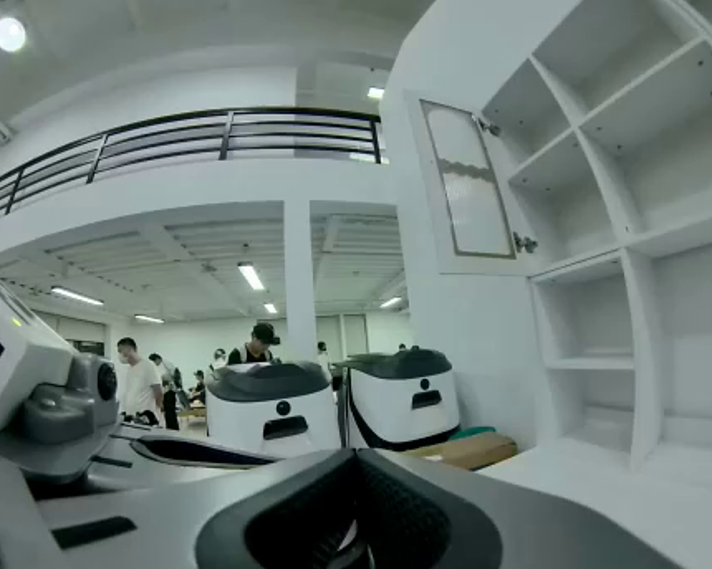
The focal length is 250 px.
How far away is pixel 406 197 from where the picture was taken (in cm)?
204.1

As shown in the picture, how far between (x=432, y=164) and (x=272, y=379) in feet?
2.864

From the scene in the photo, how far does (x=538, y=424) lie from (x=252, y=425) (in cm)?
93.5

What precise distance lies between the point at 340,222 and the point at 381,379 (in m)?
1.944

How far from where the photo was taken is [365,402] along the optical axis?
3.518 feet

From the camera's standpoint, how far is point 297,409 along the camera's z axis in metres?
0.823

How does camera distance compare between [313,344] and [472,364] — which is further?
[313,344]

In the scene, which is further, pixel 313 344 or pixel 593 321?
pixel 313 344

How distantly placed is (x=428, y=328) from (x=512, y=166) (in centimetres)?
120.3

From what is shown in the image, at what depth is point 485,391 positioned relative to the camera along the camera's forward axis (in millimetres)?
1074

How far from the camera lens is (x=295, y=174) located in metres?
2.103

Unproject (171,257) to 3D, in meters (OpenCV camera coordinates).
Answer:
(-2.195, -0.398, 2.660)

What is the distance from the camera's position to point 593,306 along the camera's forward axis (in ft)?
1.991

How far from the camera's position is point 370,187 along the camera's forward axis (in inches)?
87.97

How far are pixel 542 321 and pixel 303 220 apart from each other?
1.803 meters

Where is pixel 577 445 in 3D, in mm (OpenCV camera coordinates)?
(617, 417, 457)

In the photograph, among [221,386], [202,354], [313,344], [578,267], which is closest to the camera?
[578,267]

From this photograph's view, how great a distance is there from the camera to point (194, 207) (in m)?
1.893

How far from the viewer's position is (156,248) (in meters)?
2.656

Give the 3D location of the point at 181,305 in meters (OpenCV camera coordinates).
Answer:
(-3.380, 0.293, 4.315)

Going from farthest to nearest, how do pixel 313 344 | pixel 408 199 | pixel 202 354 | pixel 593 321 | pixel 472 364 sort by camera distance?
1. pixel 202 354
2. pixel 408 199
3. pixel 313 344
4. pixel 472 364
5. pixel 593 321

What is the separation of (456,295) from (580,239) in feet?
2.546

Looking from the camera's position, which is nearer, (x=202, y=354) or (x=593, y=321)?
(x=593, y=321)
